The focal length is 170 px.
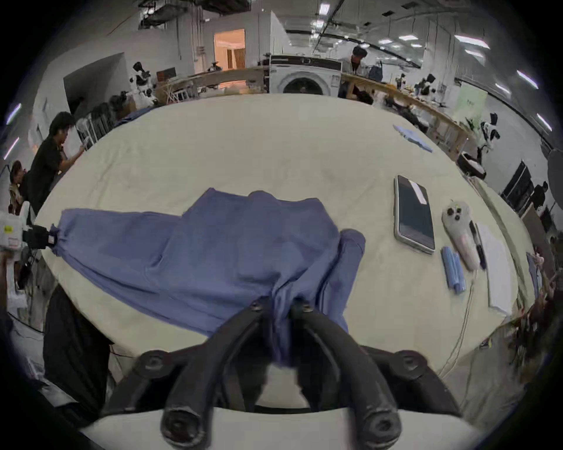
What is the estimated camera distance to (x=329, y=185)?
0.257 meters

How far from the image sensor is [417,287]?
0.159 meters

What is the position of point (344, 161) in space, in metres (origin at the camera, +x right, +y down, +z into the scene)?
(0.125, -0.128, 0.303)

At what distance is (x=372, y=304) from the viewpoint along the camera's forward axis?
0.152m

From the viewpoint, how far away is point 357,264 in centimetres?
16.9

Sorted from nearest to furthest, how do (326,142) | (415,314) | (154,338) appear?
(154,338)
(415,314)
(326,142)

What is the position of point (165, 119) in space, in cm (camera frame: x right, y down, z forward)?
(-52.5, -47.9, 53.1)

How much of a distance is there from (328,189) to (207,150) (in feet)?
0.885

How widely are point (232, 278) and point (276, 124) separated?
43.3 centimetres

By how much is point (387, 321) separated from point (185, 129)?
2.125ft

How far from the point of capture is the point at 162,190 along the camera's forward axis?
9.71 inches

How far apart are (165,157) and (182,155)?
53mm

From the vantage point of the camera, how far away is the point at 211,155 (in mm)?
308

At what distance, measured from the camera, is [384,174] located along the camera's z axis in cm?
28.7

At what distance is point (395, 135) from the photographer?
45.5 centimetres

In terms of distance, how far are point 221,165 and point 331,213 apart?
0.211 m

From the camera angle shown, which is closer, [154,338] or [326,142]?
[154,338]

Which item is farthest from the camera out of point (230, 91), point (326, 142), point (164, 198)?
point (230, 91)

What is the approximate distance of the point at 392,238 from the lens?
0.663ft

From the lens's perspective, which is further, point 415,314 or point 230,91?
point 230,91

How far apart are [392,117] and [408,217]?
2.843 feet

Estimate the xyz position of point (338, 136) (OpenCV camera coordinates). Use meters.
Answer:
(0.146, -0.227, 0.374)

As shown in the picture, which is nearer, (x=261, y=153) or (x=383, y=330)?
(x=383, y=330)
